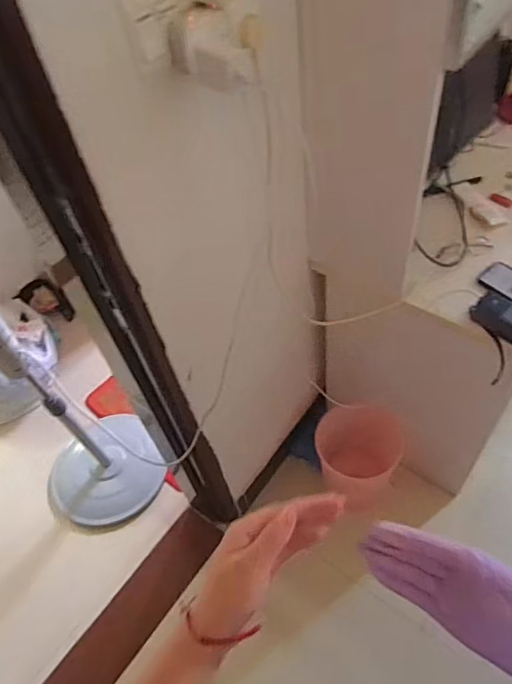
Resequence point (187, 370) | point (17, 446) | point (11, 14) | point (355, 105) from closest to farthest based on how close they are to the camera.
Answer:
point (11, 14) < point (355, 105) < point (187, 370) < point (17, 446)

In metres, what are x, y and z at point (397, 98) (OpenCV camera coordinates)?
(0.230, -0.394, 0.796)

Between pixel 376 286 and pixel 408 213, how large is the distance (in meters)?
0.226

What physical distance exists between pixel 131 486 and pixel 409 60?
1.466 metres

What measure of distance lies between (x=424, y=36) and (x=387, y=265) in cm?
45.0

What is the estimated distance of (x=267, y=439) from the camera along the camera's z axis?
1.533m

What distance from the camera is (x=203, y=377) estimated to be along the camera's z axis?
104.1cm

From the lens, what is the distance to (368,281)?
1.136 meters

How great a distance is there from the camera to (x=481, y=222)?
3.981 feet

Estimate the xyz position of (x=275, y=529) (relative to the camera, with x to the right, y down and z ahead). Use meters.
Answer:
(0.016, 0.147, 0.388)

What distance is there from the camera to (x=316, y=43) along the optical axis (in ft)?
2.656

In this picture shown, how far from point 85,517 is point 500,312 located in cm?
142.5

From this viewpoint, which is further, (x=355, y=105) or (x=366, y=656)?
(x=366, y=656)

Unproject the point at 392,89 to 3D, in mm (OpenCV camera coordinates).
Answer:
(220, -407, 793)

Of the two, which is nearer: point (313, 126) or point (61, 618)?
point (313, 126)

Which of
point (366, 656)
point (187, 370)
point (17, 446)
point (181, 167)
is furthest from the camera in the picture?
point (17, 446)

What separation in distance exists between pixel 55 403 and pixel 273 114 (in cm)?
104.8

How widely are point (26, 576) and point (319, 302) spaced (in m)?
1.281

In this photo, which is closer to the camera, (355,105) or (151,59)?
(151,59)

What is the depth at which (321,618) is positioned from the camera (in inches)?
56.79

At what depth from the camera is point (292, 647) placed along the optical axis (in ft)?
4.761

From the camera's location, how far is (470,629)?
1.271ft

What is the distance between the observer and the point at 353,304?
3.968 ft
